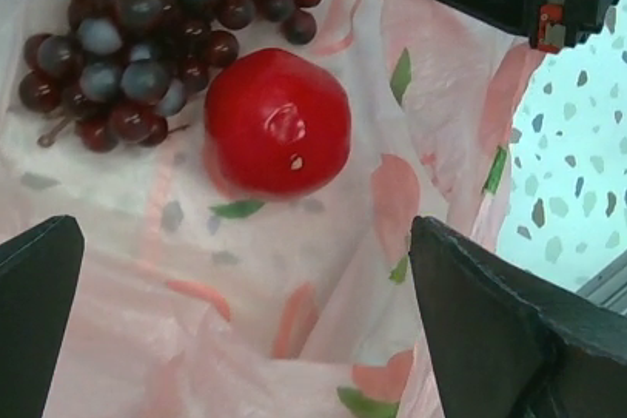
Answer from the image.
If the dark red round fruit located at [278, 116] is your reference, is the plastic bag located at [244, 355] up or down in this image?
Down

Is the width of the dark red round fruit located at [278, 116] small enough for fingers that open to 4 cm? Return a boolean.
False

